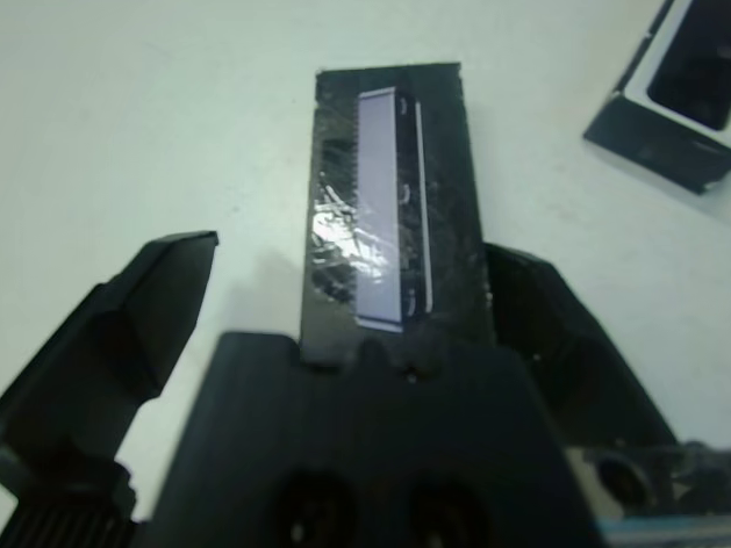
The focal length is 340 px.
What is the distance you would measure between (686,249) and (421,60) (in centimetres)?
13.4

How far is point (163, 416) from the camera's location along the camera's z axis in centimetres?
11.2

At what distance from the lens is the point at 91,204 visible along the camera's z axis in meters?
0.146

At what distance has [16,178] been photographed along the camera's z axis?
5.99 inches

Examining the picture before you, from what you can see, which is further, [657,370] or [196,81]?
[196,81]

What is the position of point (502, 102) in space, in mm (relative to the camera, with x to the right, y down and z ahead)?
(60, -75, 154)

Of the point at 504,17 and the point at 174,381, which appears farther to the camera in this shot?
the point at 504,17

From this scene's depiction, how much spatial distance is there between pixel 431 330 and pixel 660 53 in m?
0.149

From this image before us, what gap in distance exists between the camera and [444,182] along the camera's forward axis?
0.347 ft

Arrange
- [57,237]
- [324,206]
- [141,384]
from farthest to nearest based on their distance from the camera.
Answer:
[57,237]
[324,206]
[141,384]

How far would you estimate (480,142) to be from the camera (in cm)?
14.7

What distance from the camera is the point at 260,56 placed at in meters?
0.172

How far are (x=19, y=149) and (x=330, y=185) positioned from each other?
176 mm

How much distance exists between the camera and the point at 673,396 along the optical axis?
0.115 meters

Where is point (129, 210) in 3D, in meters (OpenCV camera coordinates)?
(-0.104, -0.028, 0.145)

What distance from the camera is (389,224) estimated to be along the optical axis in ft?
0.327

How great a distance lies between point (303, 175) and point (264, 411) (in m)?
0.122

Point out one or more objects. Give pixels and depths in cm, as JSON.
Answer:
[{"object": "flat black rectangular lid", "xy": [391, 211], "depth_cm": 10.1}]
